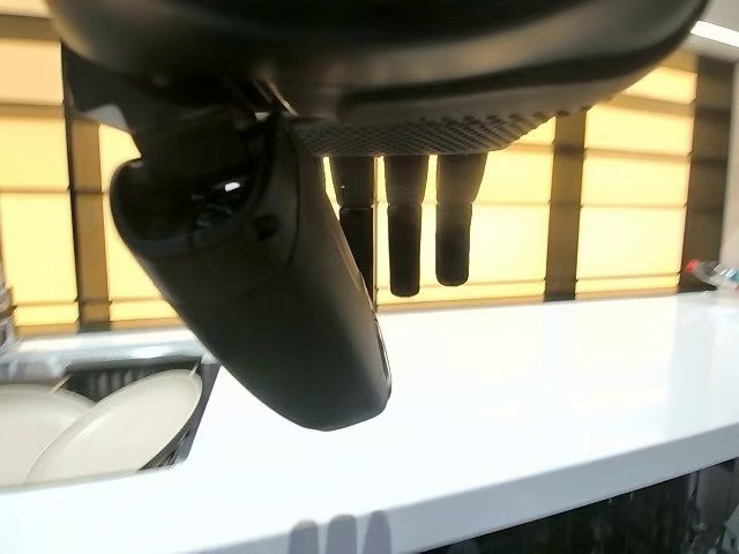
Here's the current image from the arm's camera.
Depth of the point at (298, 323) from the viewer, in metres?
approx. 0.063 metres

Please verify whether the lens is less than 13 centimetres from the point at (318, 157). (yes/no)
yes

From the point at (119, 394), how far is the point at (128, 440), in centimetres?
approx. 10.1 centimetres

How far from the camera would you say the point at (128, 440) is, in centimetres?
approx. 40.6 centimetres

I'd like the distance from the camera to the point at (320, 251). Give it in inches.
approx. 2.4 inches

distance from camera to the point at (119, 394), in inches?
approx. 18.8 inches

